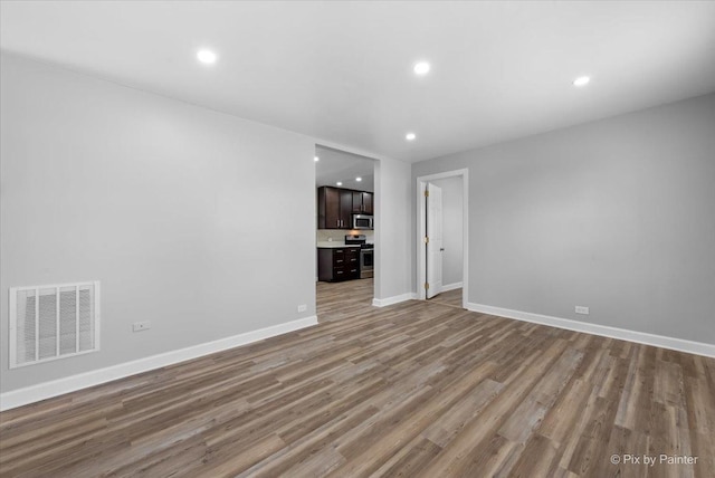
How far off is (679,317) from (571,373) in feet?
5.39

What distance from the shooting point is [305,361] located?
2.83 metres

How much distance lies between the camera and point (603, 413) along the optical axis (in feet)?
6.45

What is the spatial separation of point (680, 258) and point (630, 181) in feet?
3.16

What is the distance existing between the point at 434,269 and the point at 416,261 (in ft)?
1.39

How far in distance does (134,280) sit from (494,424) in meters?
3.19

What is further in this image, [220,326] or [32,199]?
[220,326]

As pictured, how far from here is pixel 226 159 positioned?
321cm

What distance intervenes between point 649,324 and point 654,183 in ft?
5.20

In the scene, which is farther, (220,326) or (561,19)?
(220,326)

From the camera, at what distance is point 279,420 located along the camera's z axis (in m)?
1.93

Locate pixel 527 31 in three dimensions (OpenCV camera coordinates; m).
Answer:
(1.18, -1.44, 1.97)

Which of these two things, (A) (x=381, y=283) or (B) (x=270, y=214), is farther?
(A) (x=381, y=283)

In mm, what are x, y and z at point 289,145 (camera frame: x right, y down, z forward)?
(-899, -1241, 3773)

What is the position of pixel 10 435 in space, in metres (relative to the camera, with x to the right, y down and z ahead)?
(-2.23, 1.26, 1.82)

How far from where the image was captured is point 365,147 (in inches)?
181

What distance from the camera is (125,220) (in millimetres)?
2600

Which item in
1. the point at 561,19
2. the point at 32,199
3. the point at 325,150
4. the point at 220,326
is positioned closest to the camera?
the point at 561,19

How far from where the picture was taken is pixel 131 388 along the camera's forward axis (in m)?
2.38

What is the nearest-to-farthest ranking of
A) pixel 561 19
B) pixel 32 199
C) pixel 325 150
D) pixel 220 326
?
pixel 561 19 → pixel 32 199 → pixel 220 326 → pixel 325 150

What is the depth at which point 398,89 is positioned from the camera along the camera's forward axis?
8.94ft

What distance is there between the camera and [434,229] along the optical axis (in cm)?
562

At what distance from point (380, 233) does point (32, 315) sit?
412cm
